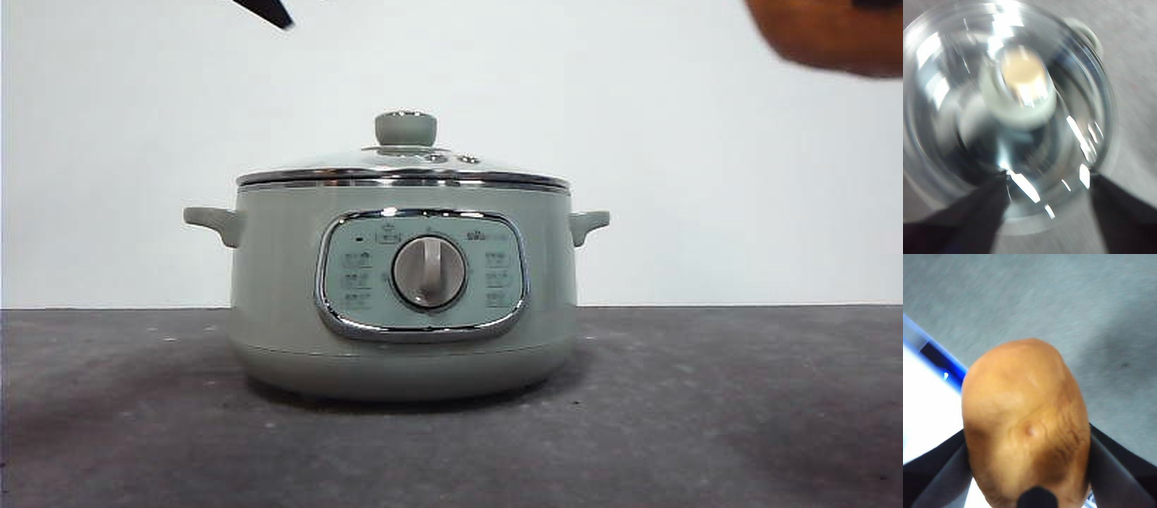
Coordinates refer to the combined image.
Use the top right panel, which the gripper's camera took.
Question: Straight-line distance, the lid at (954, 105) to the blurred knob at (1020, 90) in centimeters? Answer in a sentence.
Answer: The actual distance between the lid at (954, 105) and the blurred knob at (1020, 90) is close to 12.8 cm.

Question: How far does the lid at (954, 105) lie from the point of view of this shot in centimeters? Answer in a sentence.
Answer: In this image, the depth of the lid at (954, 105) is roughly 30.0 cm.

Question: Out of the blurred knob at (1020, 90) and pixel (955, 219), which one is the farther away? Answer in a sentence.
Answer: Given the blurred knob at (1020, 90) and pixel (955, 219), the farther one from the lens is the blurred knob at (1020, 90).

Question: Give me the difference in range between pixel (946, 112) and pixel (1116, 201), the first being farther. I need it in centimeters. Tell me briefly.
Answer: Relative to pixel (1116, 201), pixel (946, 112) is further back by 20.0 cm.

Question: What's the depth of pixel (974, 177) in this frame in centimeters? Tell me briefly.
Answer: Pixel (974, 177) sits 28.9 cm from the camera.

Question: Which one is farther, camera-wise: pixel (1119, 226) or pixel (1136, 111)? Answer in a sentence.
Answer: Between pixel (1119, 226) and pixel (1136, 111), the object deeper in the scene is pixel (1136, 111).

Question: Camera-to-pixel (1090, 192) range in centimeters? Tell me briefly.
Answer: The z-distance from the camera to pixel (1090, 192) is 11.9 cm.

